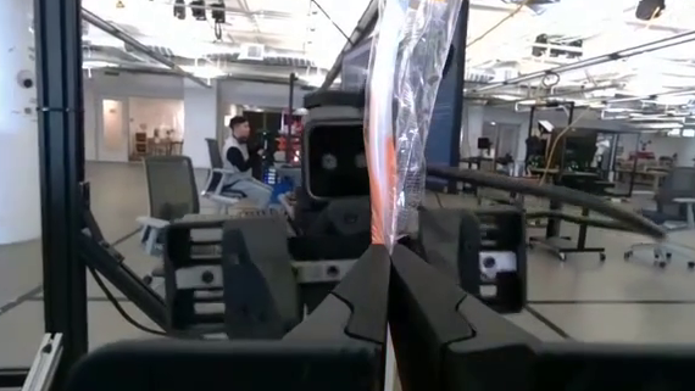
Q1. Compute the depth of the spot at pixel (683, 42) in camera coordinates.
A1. Depth: 168.0 in.

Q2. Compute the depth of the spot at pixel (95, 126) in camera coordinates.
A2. Depth: 185.8 in.

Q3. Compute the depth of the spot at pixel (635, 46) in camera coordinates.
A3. Depth: 176.9 in.

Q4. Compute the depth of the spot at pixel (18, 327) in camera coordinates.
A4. Depth: 89.5 in.

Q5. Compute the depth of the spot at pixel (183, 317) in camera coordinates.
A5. Depth: 7.5 in.

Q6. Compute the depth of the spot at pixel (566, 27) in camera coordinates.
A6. Depth: 177.6 in.

